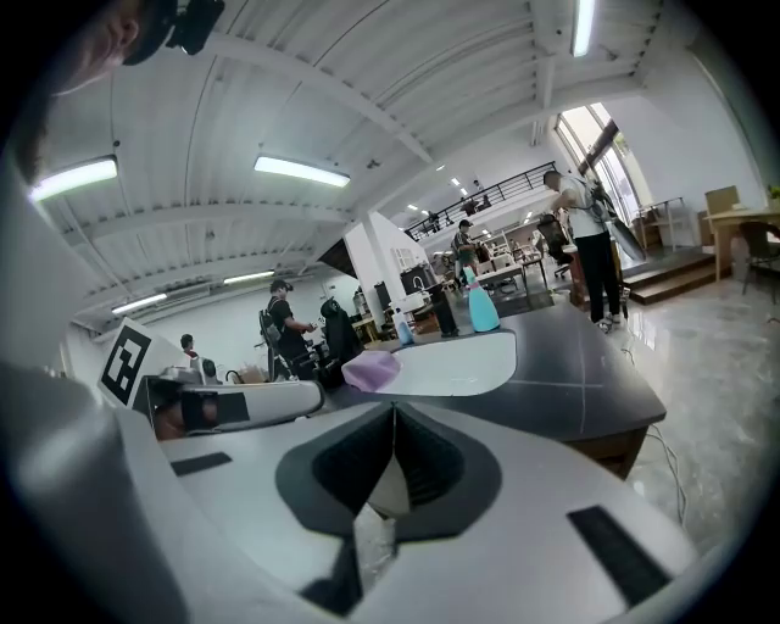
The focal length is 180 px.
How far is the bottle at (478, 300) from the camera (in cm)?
54.3
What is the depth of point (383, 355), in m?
0.660
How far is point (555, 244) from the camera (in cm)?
231.8
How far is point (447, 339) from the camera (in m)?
0.607
